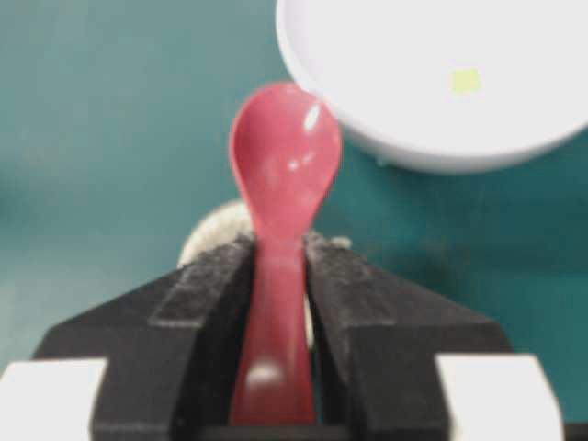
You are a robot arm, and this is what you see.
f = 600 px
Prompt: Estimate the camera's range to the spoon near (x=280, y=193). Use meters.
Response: 0.192 meters.

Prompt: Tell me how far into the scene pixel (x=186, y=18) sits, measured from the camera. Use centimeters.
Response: 36.5 centimeters.

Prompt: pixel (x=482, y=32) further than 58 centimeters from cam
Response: No.

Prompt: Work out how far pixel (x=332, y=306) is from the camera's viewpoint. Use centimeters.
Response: 9.9 centimeters.

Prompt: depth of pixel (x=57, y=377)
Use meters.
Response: 0.074 meters.

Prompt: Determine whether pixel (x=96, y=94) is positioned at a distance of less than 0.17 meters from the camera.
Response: No.

